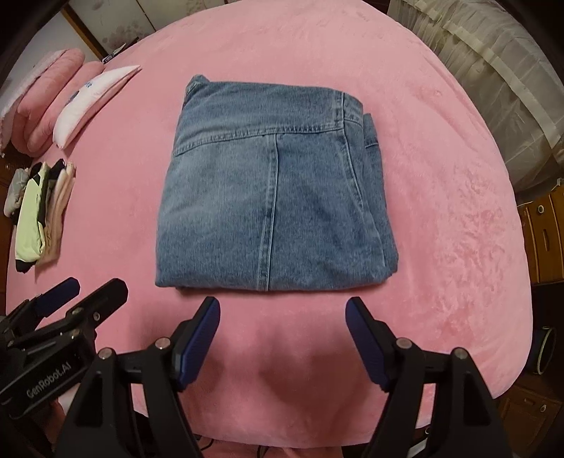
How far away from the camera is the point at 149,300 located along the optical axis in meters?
0.245

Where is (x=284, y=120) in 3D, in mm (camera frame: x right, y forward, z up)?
(3, 242, 155)

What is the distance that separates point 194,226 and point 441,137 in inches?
14.68

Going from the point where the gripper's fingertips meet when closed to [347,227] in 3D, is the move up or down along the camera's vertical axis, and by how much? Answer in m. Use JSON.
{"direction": "up", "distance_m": 0.051}

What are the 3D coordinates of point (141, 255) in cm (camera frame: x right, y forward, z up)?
(-20.0, 26.1, -1.9)

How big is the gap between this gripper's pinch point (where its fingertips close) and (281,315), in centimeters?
9.9

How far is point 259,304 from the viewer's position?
225 millimetres

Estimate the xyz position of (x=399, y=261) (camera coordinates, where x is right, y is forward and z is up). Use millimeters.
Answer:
(130, 214, -21)

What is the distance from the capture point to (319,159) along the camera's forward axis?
0.717 ft

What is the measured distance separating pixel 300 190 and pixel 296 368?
189 millimetres

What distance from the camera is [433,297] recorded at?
0.197m

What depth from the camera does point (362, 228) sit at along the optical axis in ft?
0.629

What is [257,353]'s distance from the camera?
0.698 feet

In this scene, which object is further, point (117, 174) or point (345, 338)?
point (117, 174)

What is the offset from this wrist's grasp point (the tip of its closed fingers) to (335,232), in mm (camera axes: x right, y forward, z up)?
(49, 69, 46)

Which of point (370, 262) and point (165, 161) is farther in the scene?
point (165, 161)

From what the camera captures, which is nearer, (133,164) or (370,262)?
(370,262)

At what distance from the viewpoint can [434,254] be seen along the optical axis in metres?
0.208

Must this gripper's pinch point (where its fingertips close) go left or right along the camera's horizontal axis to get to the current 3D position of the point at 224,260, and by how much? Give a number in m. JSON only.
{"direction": "left", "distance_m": 0.060}

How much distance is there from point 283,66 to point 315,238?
0.361 metres

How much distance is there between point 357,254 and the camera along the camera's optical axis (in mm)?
188

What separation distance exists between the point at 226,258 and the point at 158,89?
1.733 ft

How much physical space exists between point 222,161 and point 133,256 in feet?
0.620

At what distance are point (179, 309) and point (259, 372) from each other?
12.3 cm

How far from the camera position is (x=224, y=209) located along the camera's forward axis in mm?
229
